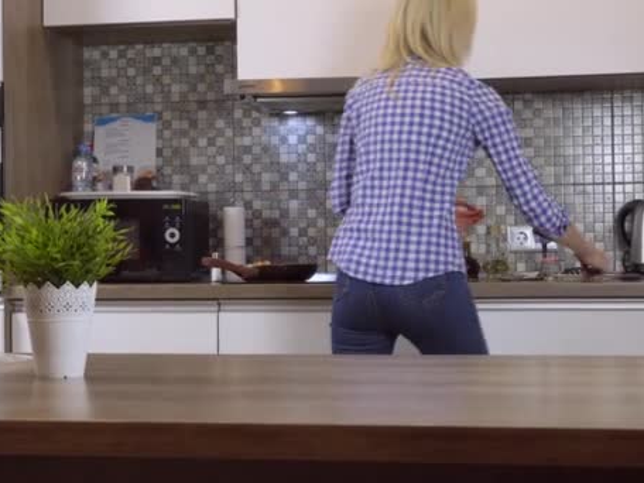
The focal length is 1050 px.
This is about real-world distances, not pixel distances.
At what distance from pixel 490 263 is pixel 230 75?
99 centimetres

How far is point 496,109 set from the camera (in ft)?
6.72

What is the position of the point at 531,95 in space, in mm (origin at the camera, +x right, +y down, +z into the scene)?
(616, -430, 3092)

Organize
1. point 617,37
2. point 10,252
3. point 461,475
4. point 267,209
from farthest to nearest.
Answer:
point 267,209
point 617,37
point 10,252
point 461,475

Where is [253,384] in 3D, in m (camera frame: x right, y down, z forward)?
(-0.08, 0.16, 1.20)

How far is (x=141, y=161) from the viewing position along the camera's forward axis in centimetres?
325

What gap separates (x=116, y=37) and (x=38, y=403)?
225 cm

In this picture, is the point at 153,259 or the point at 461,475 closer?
the point at 461,475

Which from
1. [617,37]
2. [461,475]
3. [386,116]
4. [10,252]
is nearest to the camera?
[461,475]

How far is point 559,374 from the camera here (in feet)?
4.12

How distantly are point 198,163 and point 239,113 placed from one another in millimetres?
197

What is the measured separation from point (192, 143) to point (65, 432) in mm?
2335

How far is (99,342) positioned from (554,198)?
1.35 metres

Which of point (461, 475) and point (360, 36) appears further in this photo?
point (360, 36)

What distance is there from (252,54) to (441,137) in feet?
3.24

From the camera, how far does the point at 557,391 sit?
1.11 metres

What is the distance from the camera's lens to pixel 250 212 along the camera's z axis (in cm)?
321

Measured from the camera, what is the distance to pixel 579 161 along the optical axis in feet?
10.1

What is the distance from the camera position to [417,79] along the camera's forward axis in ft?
6.66

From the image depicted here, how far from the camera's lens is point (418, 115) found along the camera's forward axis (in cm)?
201

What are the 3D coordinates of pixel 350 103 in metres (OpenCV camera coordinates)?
(0.06, -0.28, 2.14)

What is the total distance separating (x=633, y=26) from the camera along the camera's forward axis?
106 inches
